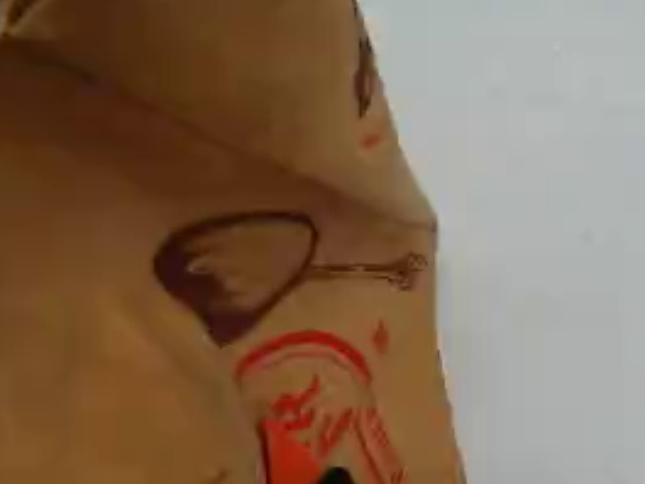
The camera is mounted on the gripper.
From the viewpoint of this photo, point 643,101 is 0.42 m away.
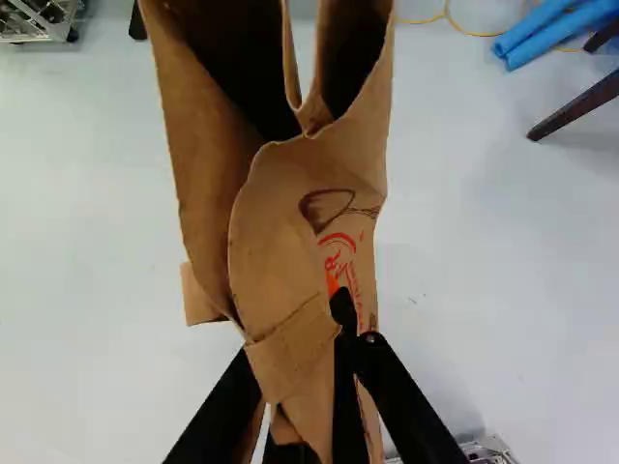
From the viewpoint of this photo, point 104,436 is 0.78 m away.
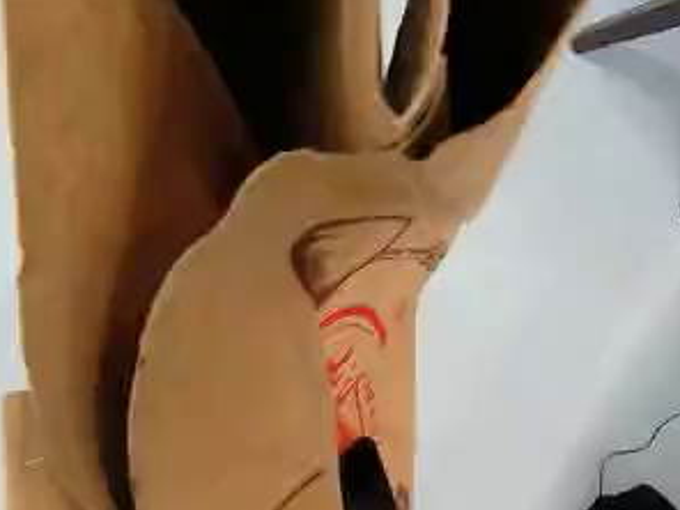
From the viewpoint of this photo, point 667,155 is 1.19 m away.
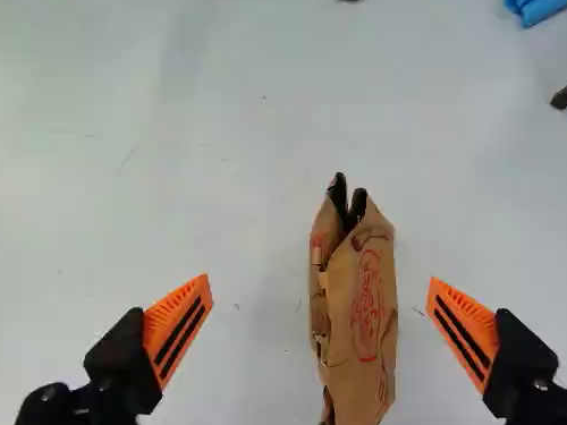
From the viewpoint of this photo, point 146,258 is 0.70 m away.
